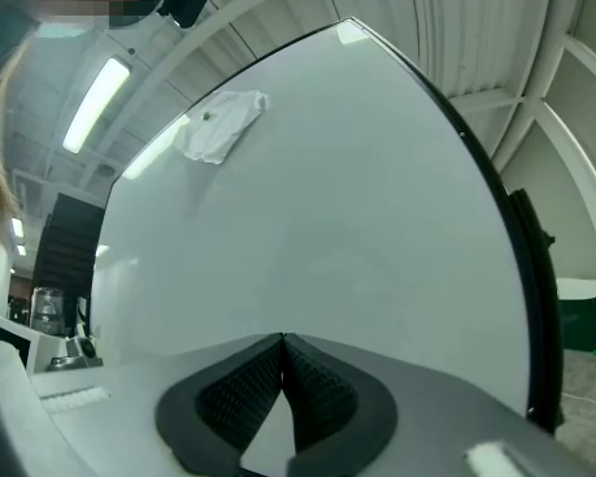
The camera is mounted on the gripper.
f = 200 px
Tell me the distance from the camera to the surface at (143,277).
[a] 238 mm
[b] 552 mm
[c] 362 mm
c
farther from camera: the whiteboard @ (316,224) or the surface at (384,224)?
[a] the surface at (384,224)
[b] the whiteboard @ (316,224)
b
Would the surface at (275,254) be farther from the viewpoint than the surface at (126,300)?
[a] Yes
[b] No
b
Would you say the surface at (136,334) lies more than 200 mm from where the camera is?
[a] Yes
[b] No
a
